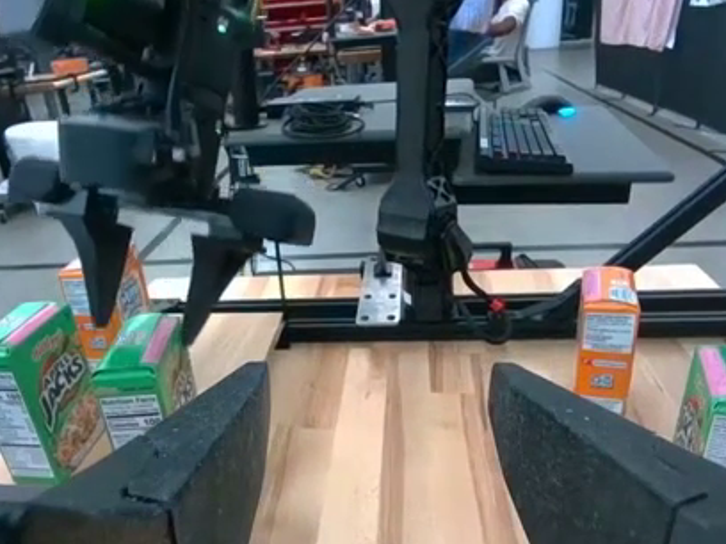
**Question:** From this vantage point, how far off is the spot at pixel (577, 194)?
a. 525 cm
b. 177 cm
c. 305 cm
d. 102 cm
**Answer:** d. 102 cm

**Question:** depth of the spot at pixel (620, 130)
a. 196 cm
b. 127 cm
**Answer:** b. 127 cm

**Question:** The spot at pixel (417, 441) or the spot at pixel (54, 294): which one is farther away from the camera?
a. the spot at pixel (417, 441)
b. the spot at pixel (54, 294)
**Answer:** b. the spot at pixel (54, 294)

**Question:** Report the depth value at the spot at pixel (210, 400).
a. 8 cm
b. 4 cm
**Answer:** a. 8 cm

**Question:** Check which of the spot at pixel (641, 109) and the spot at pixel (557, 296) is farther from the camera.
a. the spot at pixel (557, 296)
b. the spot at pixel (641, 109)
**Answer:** b. the spot at pixel (641, 109)

